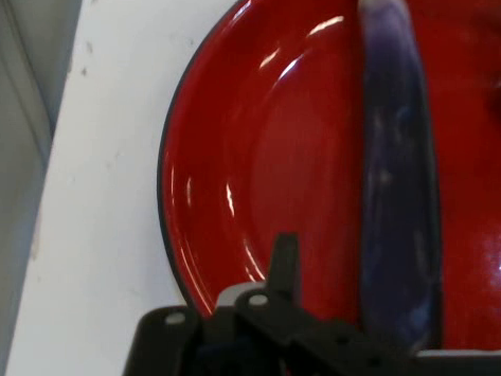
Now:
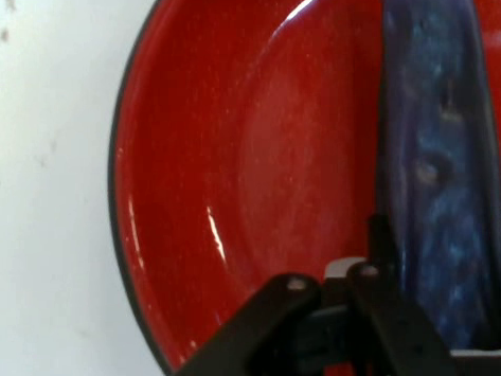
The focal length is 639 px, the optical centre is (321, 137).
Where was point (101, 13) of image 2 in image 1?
[156, 57]
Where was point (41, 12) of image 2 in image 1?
[112, 55]
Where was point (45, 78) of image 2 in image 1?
[113, 105]
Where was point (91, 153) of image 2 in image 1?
[145, 160]
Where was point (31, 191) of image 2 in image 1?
[99, 187]
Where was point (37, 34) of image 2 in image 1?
[108, 72]
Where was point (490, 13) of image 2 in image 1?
[446, 62]
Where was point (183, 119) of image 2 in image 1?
[213, 135]
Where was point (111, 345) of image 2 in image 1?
[154, 301]
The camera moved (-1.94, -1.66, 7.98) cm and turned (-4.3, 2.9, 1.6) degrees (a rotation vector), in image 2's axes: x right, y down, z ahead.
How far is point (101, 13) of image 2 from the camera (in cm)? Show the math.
Match in image 1: (156, 57)
Lens distortion: small
Without the rotation = (156, 57) rotated by (4.3, -2.9, -1.6) degrees = (116, 11)
Shift in x = 116 - 101 = 15 px
Pixels from centre = 116 - 321 = -205 px
Depth = (focal length * move right - pixels from centre * move ahead) / shift = (639 * (-1.94) - (-205) * 7.98) / 15 = (-1239.66 - (-1635.9)) / 15 = 396.24 / 15 = 26.4 cm
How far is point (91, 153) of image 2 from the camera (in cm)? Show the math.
Match in image 1: (145, 160)
Lens distortion: small
Without the rotation = (145, 160) rotated by (4.3, -2.9, -1.6) degrees = (110, 117)
Shift in y = 117 - 153 = -36 px
Pixels from centre = 117 - 137 = -20 px
Depth = (focal length * move down - pixels from centre * move ahead) / shift = (639 * (-1.66) - (-20) * 7.98) / (-36) = (-1060.74 - (-159.6)) / (-36) = -901.14 / (-36) = 25.0 cm
